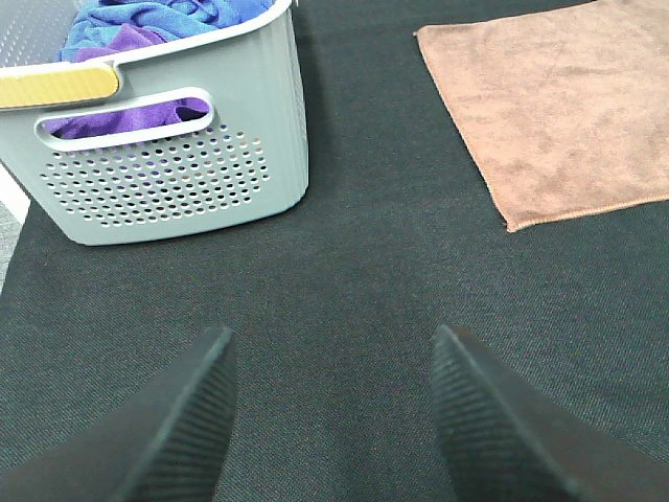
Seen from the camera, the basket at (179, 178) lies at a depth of 402 mm.
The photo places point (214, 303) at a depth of 418 mm.
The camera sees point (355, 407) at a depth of 354 mm.
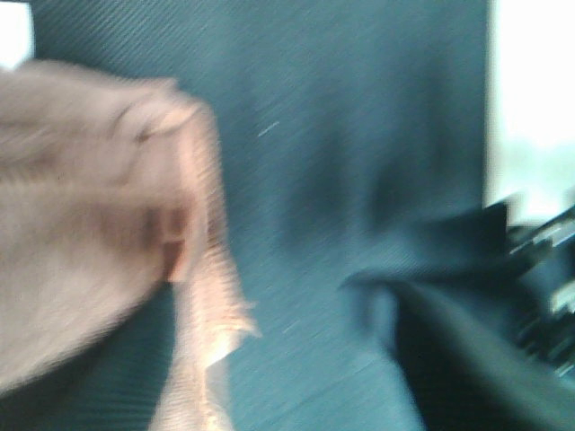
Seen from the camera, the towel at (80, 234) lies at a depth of 163 mm.
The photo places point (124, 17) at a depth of 168 mm.
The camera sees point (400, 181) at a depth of 287 mm.
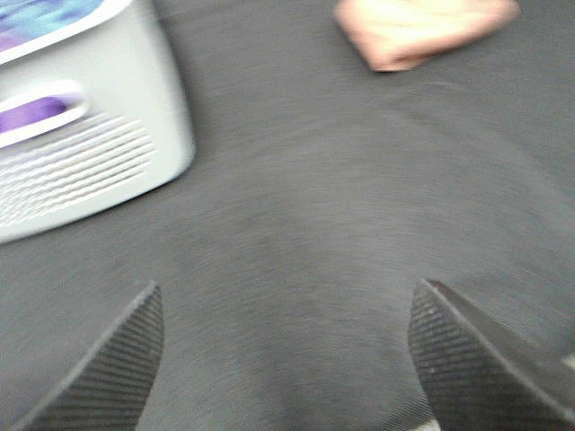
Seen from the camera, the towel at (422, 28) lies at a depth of 515 mm.
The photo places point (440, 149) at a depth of 445 mm.
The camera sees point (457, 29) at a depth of 511 mm.
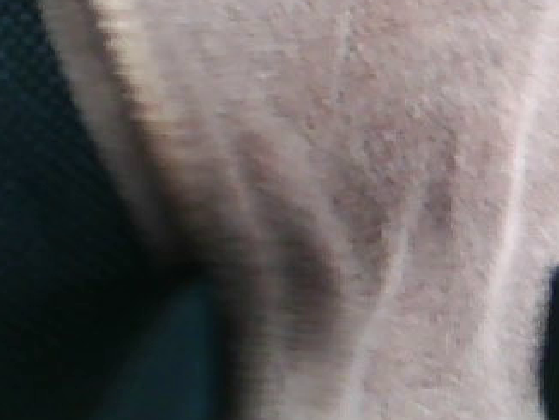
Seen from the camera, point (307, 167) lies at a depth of 127 mm.
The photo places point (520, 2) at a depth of 146 mm.
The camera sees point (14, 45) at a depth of 102 mm.
